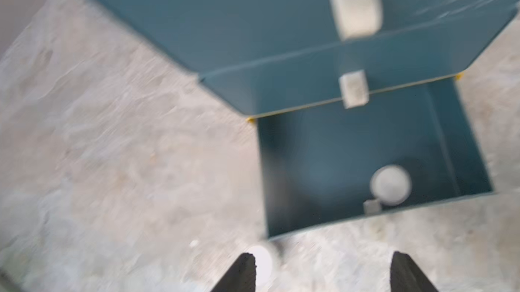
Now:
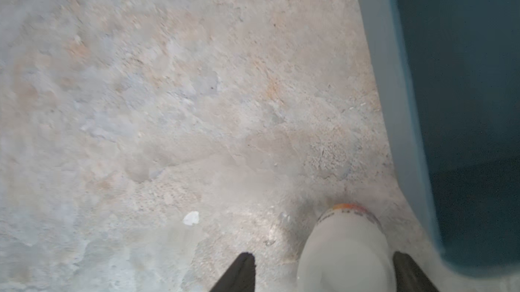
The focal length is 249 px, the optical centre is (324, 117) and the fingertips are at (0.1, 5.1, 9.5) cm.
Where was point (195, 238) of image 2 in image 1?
[194, 253]
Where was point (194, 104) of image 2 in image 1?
[203, 188]
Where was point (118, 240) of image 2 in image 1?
[155, 254]
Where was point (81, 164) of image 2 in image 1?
[143, 214]
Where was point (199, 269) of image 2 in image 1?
[194, 270]
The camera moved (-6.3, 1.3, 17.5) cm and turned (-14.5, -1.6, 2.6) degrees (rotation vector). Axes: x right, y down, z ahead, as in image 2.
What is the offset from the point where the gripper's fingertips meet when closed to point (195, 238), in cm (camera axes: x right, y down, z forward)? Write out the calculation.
In image 1: (194, 253)
Lens distortion: small, but non-square pixels can throw off triangulation
Estimated depth ≈ 12.8 cm
Right of the camera ≈ -6.7 cm
Down from the camera ≈ 5.8 cm
From the fingertips = (right, down, depth) - fingertips = (-6.7, 5.8, 12.8) - (0.1, 5.1, 9.5) = (-6.8, 0.7, 3.3) cm
If I closed now, would that point be between the fingertips? no
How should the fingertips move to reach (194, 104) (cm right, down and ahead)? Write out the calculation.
In image 1: (203, 188)
Lens distortion: small
With the camera's turn undone = (203, 188) rotated by (14.5, 1.6, -2.6) degrees = (218, 128)
Parallax in x = 218 - 194 = 24 px
Pixels from centre = 218 - 324 = -106 px
Depth = (focal length * move right - pixels from centre * move ahead) / parallax = (249 * (-6.3) - (-106) * 17.5) / 24 = (-1568.7 - (-1855)) / 24 = 286.3 / 24 = 11.9 cm
Right of the camera = (x - centre x) * depth / focal length = (194 - 324) * 11.9 / 249 = -6.2 cm
Down from the camera = (y - centre y) * depth / focal length = (104 - 117) * 11.9 / 249 = -0.6 cm
From the fingertips = (right, down, depth) - fingertips = (-6.2, -0.6, 11.9) - (0.1, 5.1, 9.5) = (-6.3, -5.7, 2.4) cm
If I closed now, would that point be between the fingertips? no
